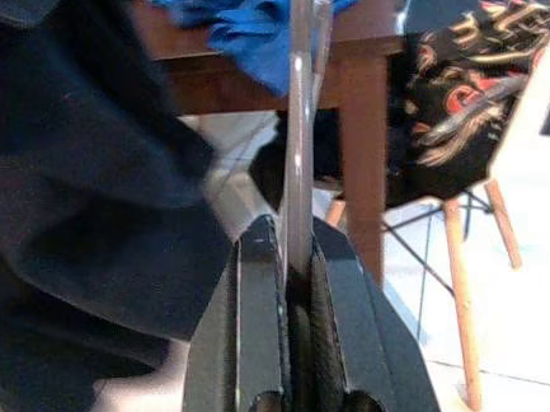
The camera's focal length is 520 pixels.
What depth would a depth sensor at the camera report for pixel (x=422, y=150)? Pixel (x=422, y=150) lies at roughly 69.2 centimeters from the camera.
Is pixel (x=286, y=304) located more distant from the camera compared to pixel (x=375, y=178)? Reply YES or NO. NO
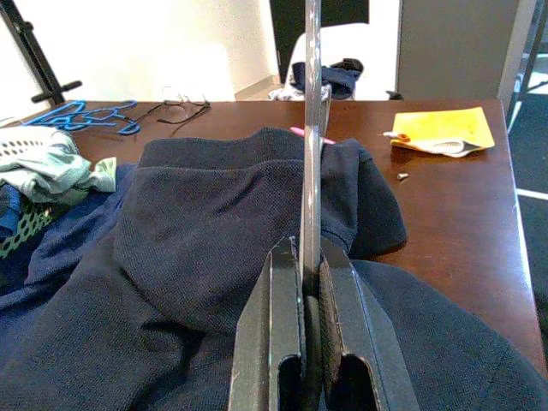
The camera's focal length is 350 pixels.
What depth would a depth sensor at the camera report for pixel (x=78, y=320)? Pixel (x=78, y=320) lies at roughly 16.3 centimeters from the camera.
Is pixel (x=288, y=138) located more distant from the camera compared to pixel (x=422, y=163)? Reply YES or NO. NO
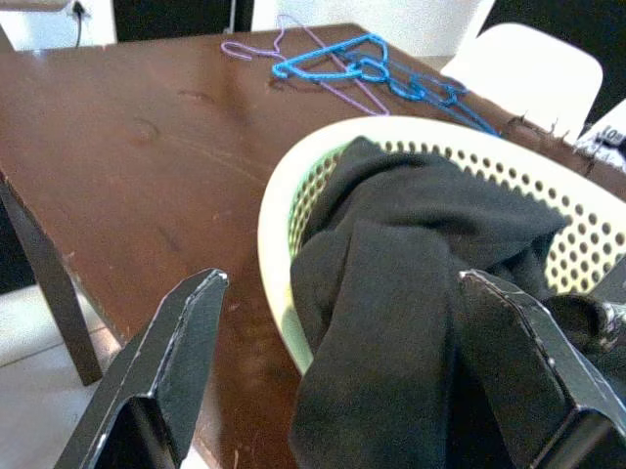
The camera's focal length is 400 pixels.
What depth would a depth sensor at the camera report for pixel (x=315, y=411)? Pixel (x=315, y=411) lies at roughly 11.0 centimeters from the camera.
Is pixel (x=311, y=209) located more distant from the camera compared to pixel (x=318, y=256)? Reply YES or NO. YES
